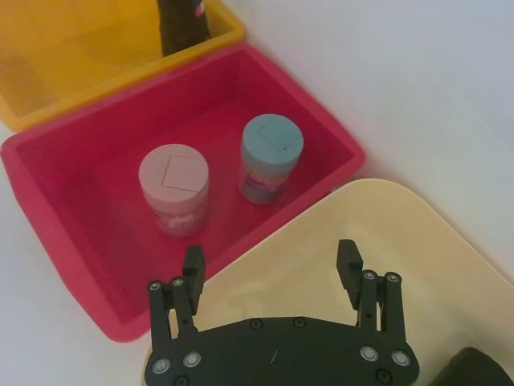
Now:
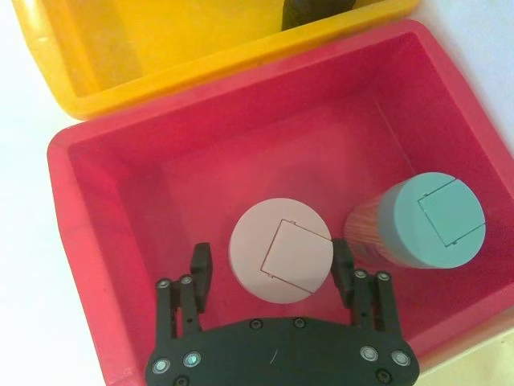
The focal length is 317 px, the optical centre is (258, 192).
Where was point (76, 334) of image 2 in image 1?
[36, 310]
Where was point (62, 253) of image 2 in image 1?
[15, 251]
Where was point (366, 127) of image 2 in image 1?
[239, 119]
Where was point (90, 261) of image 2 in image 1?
[42, 213]
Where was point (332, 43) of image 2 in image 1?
[192, 62]
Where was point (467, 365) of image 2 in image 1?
hidden
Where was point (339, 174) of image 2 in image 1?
[227, 152]
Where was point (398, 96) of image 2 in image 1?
[251, 92]
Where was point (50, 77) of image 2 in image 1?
out of view
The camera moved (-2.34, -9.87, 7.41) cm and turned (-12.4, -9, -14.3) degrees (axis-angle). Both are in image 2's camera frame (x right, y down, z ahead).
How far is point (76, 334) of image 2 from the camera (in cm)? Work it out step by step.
Match in image 1: (36, 310)
Lens distortion: small
With the camera's turn undone = (36, 310) rotated by (12.4, 9, 14.3) degrees = (98, 186)
Parallax in y = 186 − 334 = -148 px
Pixels from centre = 186 − 192 = -6 px
Depth = (focal length × move down − pixels from centre × move ahead) / parallax = (317 × (-9.87) − (-6) × 7.41) / (-148) = (-3128.79 − (-44.46)) / (-148) = -3084.33 / (-148) = 20.8 cm
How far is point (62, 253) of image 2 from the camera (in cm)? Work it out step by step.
Match in image 1: (15, 251)
Lens distortion: small
With the camera's turn undone = (15, 251) rotated by (12.4, 9, 14.3) degrees = (87, 130)
Parallax in y = 130 − 253 = -123 px
Pixels from centre = 130 − 192 = -62 px
Depth = (focal length × move down − pixels from centre × move ahead) / parallax = (317 × (-9.87) − (-62) × 7.41) / (-123) = (-3128.79 − (-459.42)) / (-123) = -2669.37 / (-123) = 21.7 cm
